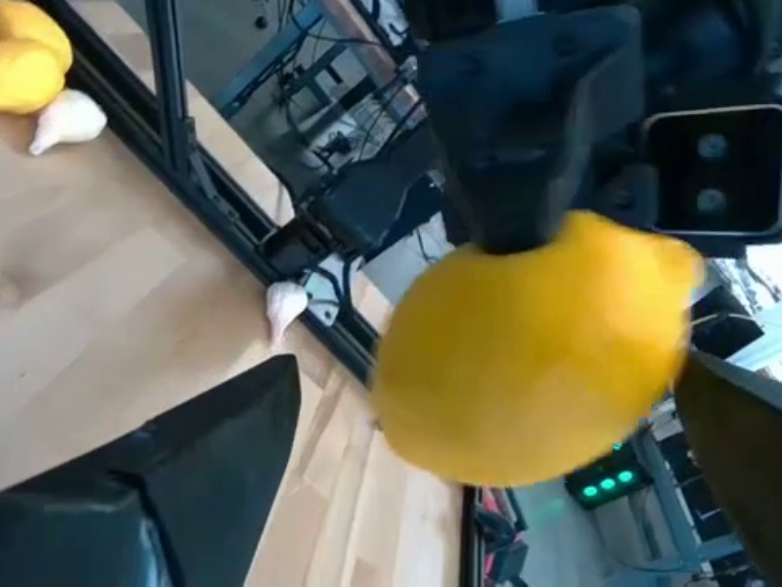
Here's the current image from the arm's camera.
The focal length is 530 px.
- distance from the black frame rail at (x=149, y=119) to the lemon at (x=533, y=344) (m): 0.559
- the lemon at (x=533, y=344) distance to camera (m): 0.095
- the garlic bulb at (x=74, y=119)/the black frame rail at (x=149, y=119) closer to camera: garlic bulb
- the lemon at (x=533, y=344) width across (m): 0.055
